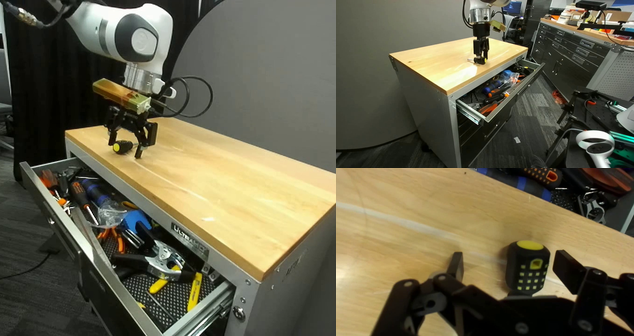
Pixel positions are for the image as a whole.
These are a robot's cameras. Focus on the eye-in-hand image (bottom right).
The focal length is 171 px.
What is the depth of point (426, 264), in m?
0.169
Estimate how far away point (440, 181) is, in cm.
15.3
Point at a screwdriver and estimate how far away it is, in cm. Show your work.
Pixel: (528, 271)
Opposite edges: (506, 266), (547, 270)
Size in the image = sqrt((547 - 506)^2 + (270 - 266)^2) = 41 px
Physical size: about 3.8 cm
Distance = focal length * physical size / size in the image = 171 * 3.8 / 41 = 15.8 cm
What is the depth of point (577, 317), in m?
0.071
